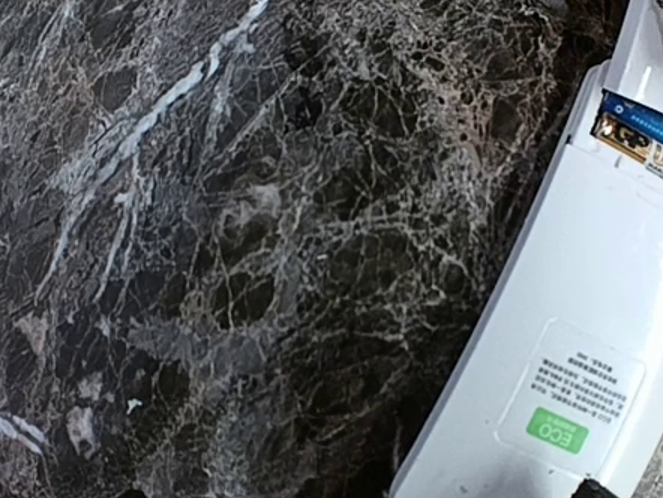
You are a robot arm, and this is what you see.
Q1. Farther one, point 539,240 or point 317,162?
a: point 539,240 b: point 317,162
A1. b

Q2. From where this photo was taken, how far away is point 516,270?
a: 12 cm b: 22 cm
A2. a

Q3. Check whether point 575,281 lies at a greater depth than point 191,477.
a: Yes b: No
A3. b

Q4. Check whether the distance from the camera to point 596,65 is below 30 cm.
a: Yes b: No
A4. a

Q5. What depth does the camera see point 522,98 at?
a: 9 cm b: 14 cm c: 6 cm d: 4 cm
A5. b

